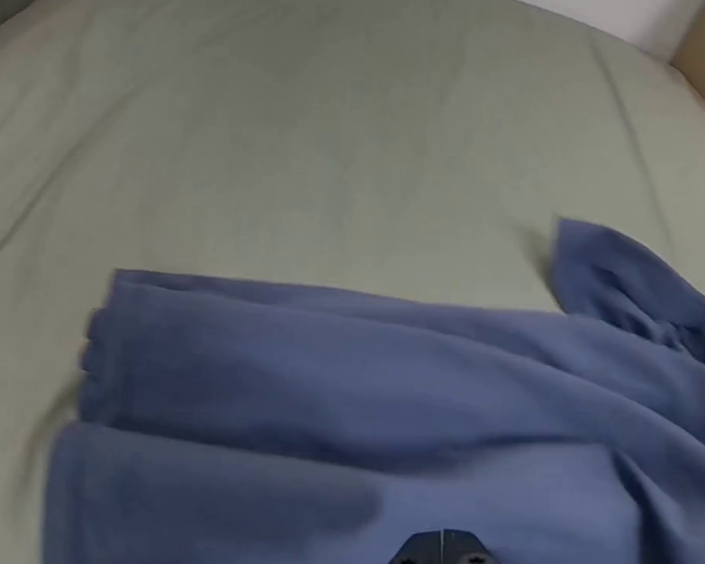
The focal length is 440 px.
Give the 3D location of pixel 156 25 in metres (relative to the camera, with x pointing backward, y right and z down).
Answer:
(-0.469, -0.255, -0.323)

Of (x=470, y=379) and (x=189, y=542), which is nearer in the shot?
(x=189, y=542)

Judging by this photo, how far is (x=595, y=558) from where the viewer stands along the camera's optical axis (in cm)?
14.5

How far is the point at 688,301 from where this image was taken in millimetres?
218

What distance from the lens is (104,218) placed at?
0.826 ft

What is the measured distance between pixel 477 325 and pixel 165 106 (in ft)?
1.006

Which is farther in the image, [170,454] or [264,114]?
[264,114]

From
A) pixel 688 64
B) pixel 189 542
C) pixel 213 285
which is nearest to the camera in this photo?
pixel 189 542

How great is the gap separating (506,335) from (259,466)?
0.426 feet

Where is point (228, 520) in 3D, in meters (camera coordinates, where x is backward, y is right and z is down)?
(-0.144, -0.050, 0.085)

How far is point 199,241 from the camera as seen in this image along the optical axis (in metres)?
0.244

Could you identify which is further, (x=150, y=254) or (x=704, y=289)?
(x=704, y=289)

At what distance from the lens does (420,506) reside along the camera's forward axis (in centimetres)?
15.2

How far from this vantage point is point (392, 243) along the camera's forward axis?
257 millimetres

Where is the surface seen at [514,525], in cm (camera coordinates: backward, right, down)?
(-15.1, 6.4, 9.9)

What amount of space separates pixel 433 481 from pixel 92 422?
0.486 feet

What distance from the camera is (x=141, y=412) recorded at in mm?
171

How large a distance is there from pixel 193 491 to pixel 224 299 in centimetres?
8.7

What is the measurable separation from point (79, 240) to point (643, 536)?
0.347 metres

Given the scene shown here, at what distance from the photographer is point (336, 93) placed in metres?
0.367

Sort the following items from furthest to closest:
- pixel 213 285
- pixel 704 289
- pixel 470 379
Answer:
pixel 704 289
pixel 213 285
pixel 470 379

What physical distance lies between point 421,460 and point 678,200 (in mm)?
381

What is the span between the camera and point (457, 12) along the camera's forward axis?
60.6 cm
